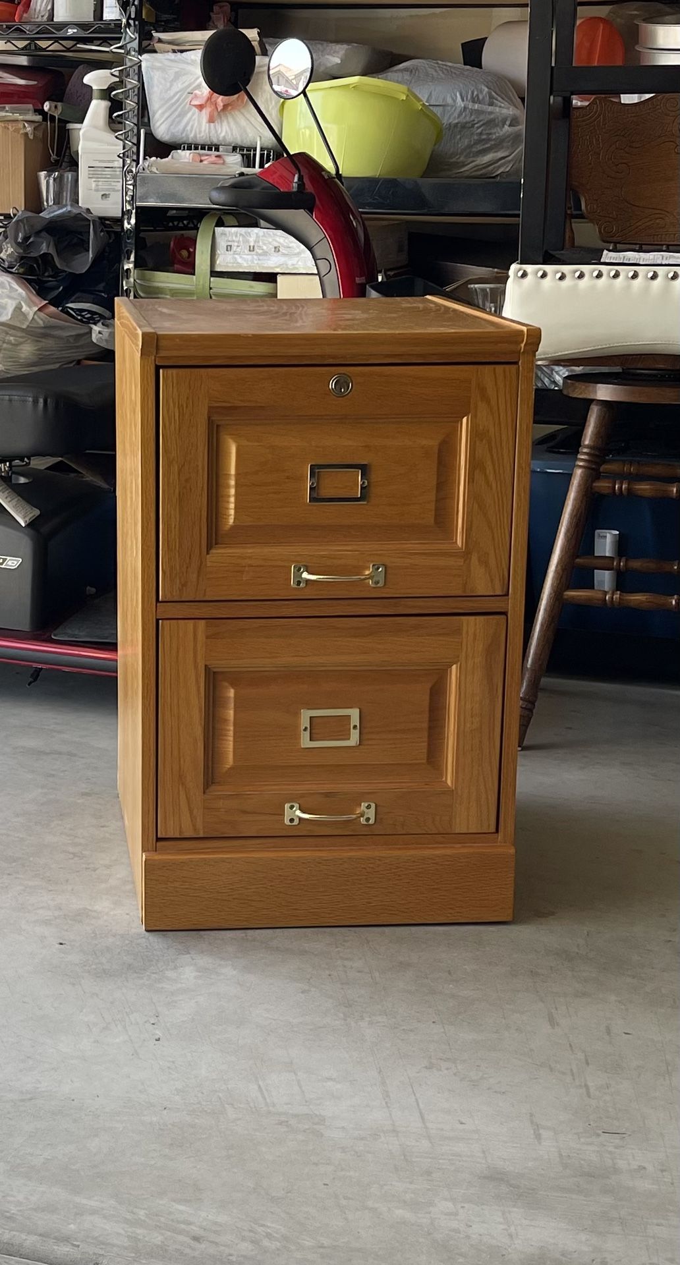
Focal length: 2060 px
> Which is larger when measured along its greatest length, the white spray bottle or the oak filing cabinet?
the oak filing cabinet
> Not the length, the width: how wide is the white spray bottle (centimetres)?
9 centimetres
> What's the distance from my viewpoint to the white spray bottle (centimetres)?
432 centimetres
